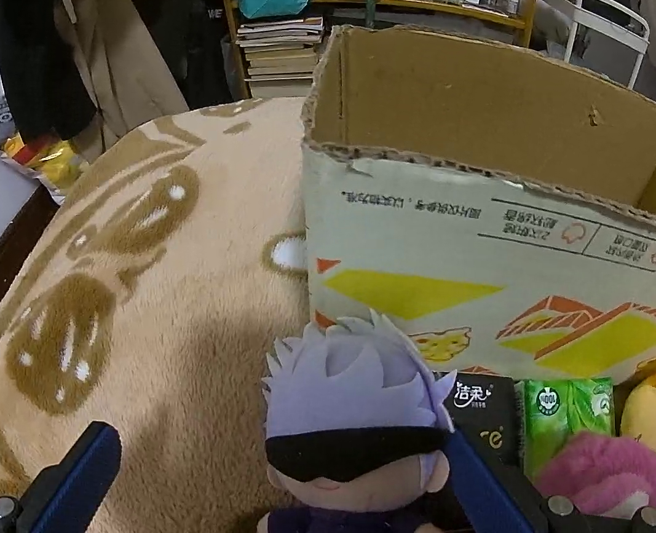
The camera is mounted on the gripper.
I'd like to know the distance between the green tissue pack at 569,413 and the open cardboard box at 470,240. Report lengths in inches. Digits only.
Answer: 3.8
Is the open cardboard box at 470,240 at less than 2.8 inches from the camera? (yes/no)
Answer: No
Depth order question: does the green tissue pack at 569,413 come after the white-haired blindfolded doll at 347,468 going away from the camera? (yes/no)
Answer: Yes
Is it the case that the beige blanket at 162,333 lies farther from the camera than the black tissue pack at 482,413? (yes/no)
Answer: Yes
